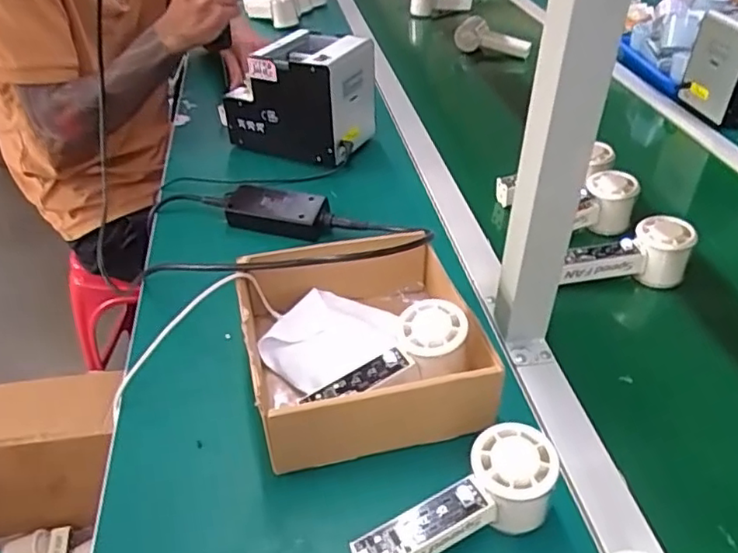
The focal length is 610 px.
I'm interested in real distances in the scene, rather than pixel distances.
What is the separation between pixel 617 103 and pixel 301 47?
0.673 m

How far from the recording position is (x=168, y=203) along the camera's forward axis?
0.756 m

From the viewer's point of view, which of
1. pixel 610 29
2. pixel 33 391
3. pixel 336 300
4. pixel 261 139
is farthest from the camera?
pixel 33 391

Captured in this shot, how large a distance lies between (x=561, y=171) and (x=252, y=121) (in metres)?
0.501

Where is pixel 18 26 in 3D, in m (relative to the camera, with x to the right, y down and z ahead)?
(-0.461, -0.329, 0.805)

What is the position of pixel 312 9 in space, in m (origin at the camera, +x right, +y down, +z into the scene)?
(-0.130, -0.617, 1.416)

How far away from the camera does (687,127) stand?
3.101 ft

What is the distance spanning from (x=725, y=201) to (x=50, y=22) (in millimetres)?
1047

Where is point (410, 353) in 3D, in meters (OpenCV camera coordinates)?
(0.033, 0.060, 0.482)

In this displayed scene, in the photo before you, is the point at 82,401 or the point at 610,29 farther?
the point at 82,401

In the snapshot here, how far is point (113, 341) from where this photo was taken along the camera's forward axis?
148.3cm

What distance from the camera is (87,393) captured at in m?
0.963

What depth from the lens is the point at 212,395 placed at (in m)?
0.525

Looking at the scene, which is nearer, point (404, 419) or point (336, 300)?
point (404, 419)

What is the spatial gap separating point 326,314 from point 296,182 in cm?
29.1

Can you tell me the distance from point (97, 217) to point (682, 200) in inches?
39.18

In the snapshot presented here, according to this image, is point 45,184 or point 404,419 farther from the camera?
point 45,184

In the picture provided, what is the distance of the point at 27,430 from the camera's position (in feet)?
2.873

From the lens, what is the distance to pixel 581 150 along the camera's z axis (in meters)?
0.464

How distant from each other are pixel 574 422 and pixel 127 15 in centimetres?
90.7

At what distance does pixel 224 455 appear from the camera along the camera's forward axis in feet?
1.601

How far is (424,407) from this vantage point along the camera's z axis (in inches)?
17.79

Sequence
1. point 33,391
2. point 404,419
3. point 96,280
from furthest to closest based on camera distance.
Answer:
1. point 96,280
2. point 33,391
3. point 404,419
